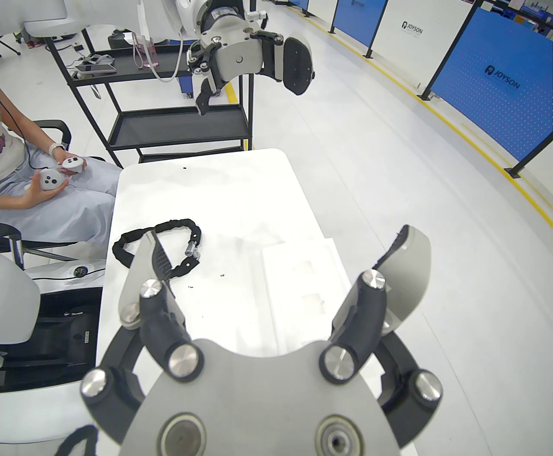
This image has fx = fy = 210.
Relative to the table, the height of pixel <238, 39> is 17.5 in.
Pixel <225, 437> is 18.3 in above the table.
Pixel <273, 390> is 18.1 in above the table.
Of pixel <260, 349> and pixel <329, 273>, pixel <329, 273> is higher.
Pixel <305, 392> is 18.2 in above the table.
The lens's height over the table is 20.7 in.
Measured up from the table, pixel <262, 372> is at 18.1 in.
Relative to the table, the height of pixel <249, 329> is 0.0 in.
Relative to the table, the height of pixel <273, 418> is 18.2 in.
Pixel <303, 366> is 18.0 in above the table.
